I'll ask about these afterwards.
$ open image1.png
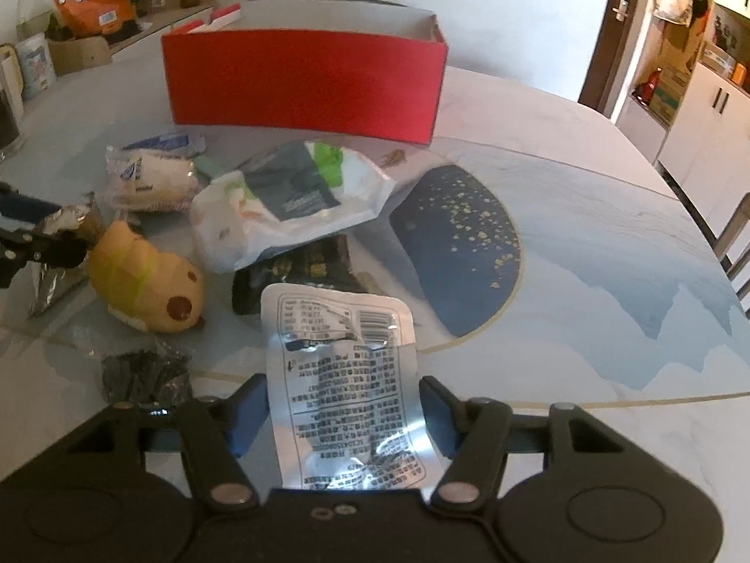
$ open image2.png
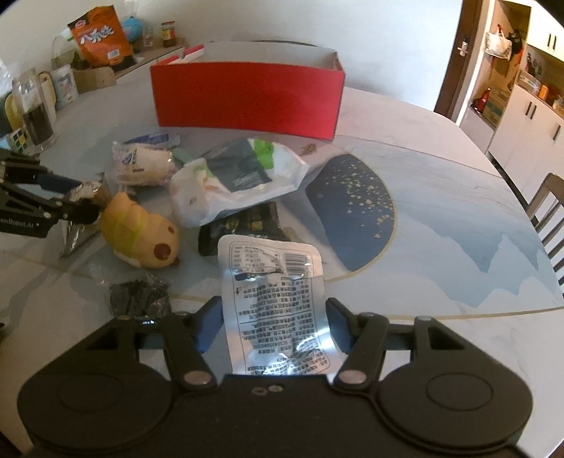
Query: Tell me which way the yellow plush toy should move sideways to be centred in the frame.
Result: Right.
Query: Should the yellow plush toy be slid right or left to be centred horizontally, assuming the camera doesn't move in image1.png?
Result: Right.
